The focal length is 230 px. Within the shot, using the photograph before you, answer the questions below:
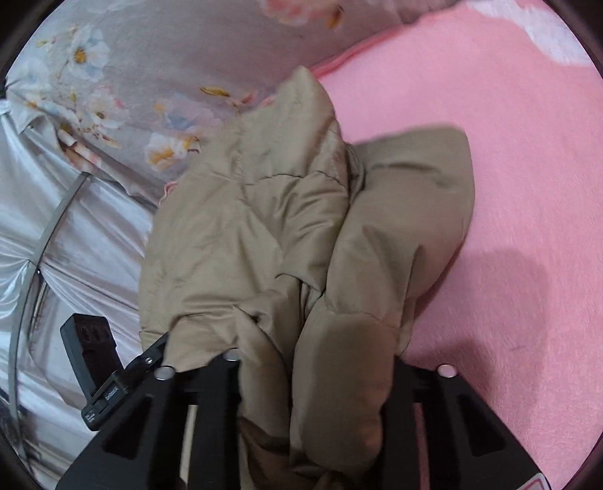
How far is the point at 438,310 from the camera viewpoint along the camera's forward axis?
0.373ft

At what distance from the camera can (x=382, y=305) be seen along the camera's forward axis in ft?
0.282

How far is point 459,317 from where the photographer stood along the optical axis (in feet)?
0.334

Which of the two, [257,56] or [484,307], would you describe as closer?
[484,307]

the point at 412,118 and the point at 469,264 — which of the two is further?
the point at 412,118

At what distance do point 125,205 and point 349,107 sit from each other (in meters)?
0.691

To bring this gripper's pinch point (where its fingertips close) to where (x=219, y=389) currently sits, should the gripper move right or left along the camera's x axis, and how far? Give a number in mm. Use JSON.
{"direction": "left", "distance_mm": 28}

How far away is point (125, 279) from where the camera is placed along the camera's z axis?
535mm

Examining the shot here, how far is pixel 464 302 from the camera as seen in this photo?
0.103 metres

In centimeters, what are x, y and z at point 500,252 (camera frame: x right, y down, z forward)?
(11.0, 0.0, 9.5)

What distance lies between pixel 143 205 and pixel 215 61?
51.2 centimetres

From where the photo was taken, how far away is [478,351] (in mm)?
85

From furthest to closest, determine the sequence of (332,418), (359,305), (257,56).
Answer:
(257,56), (359,305), (332,418)

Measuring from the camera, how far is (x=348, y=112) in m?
0.264

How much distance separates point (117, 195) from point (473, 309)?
0.835 m

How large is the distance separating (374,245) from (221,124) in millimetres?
564

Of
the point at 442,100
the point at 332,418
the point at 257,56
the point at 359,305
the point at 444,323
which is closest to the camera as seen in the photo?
the point at 332,418

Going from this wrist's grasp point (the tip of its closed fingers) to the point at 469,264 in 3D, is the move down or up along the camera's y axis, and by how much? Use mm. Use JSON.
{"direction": "up", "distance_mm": 30}

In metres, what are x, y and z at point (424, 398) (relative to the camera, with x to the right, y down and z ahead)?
(0.046, 0.055, 0.066)

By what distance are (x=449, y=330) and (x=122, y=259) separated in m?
0.757

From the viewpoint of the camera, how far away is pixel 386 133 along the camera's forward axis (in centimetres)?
20.4

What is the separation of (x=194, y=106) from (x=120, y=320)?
594 mm

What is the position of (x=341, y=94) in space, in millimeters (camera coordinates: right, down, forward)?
(58, -238, 289)

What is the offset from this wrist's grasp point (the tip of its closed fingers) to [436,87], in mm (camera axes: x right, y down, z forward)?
(139, -208, 38)

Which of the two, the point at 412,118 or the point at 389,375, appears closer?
the point at 389,375

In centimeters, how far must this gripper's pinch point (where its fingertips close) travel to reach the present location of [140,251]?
69.0

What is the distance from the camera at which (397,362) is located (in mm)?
73
